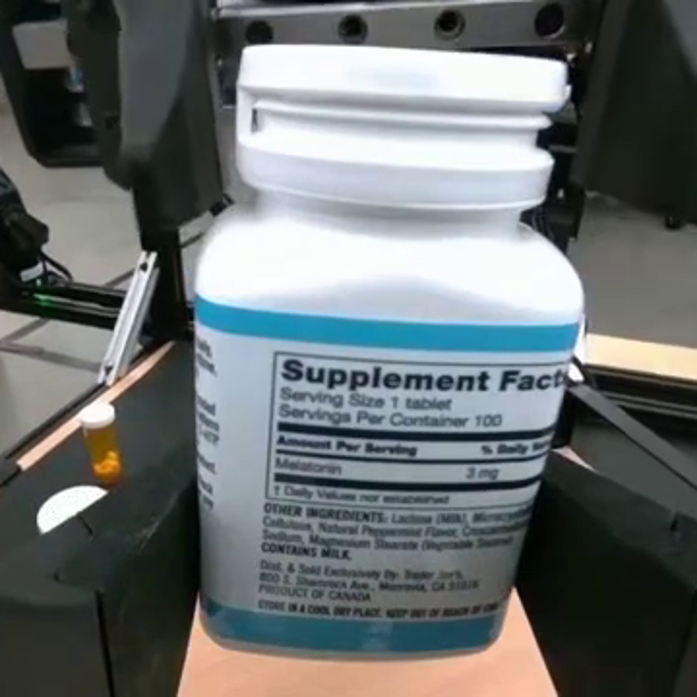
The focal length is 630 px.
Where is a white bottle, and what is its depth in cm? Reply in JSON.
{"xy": [390, 301], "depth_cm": 7.0}
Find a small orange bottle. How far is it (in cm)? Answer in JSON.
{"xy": [97, 415], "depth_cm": 48.5}
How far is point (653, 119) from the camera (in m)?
0.086
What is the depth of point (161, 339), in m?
0.717
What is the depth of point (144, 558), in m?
0.069
